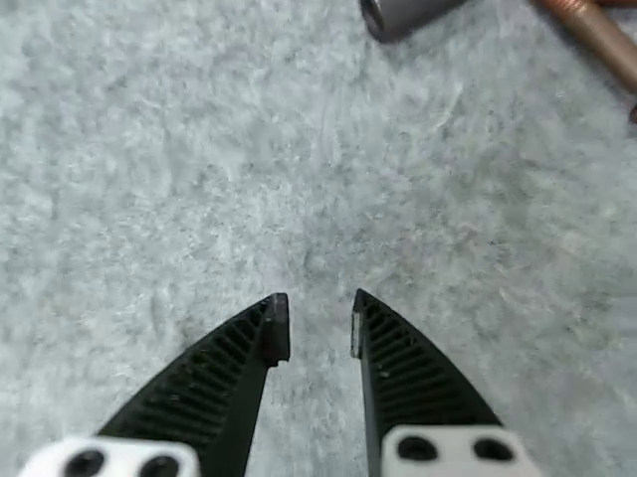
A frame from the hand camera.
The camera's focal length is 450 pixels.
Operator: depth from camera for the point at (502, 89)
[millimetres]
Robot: Roughly 151 mm.
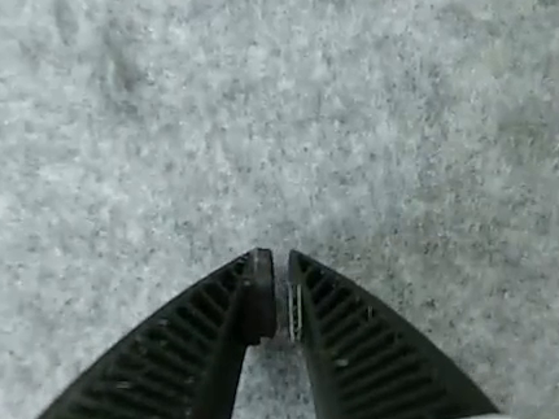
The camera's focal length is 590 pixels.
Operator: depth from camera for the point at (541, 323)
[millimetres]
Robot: Roughly 155 mm.
